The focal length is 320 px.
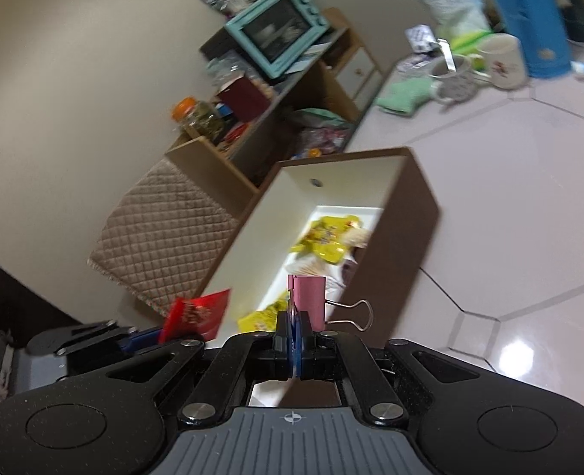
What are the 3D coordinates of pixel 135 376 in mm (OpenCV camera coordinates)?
(-41, 36, 71)

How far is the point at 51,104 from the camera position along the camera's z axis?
2.810 feet

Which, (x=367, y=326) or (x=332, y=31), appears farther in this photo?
(x=332, y=31)

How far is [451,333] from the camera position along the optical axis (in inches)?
11.86

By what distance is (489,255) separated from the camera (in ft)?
1.05

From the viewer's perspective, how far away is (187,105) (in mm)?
1061

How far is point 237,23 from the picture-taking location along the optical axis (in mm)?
954

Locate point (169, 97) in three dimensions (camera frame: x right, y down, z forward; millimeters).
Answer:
(-493, -569, 1140)

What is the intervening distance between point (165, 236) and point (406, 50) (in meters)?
1.23

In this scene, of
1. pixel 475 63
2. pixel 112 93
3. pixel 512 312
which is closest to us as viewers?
pixel 512 312

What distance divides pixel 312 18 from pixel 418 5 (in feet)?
1.49

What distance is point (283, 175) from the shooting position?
524 mm

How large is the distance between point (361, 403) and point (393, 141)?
0.57 metres

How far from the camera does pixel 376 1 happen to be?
1011 millimetres

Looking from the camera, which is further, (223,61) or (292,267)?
(223,61)

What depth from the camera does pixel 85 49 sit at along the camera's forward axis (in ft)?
2.92

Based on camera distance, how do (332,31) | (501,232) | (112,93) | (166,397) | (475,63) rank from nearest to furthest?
1. (166,397)
2. (501,232)
3. (475,63)
4. (112,93)
5. (332,31)

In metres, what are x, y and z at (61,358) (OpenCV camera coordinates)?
(-0.171, 0.088, 0.179)

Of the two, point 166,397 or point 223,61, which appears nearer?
point 166,397

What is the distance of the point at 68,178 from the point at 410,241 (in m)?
1.15

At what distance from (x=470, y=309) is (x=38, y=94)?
1385mm

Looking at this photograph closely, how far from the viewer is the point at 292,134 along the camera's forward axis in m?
1.37

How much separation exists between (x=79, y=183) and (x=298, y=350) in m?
1.20
